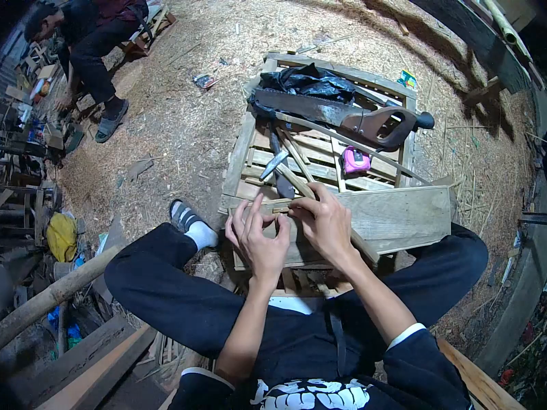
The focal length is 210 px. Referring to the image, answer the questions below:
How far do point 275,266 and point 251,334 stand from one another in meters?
0.139

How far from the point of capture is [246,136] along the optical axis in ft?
1.410

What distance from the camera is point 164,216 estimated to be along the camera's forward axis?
2.749 ft

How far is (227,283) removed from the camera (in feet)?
2.536

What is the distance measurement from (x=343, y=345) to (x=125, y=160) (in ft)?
3.750

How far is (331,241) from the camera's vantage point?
12.67 inches

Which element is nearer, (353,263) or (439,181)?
(353,263)

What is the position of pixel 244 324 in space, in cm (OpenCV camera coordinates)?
(-5.4, 21.4, 33.3)

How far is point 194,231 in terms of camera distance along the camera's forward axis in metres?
0.703

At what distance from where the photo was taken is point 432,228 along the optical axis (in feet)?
1.211

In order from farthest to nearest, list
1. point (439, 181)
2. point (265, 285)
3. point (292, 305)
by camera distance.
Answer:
point (439, 181) → point (292, 305) → point (265, 285)

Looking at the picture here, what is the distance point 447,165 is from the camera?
0.747m

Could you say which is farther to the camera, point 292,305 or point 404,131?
point 292,305

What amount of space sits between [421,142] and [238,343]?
1014mm

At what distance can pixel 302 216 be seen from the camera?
0.374 meters

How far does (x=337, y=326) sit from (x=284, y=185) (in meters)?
0.330

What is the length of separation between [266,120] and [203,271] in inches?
24.79

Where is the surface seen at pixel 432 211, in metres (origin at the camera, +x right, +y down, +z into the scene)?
(0.351, 0.012, 0.370)

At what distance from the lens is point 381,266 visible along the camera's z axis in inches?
30.63

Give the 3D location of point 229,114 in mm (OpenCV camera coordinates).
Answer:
(-192, -391, 834)

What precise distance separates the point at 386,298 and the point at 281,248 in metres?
0.205

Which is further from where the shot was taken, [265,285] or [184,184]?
[184,184]

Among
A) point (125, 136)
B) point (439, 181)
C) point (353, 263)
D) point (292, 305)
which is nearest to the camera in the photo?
point (353, 263)
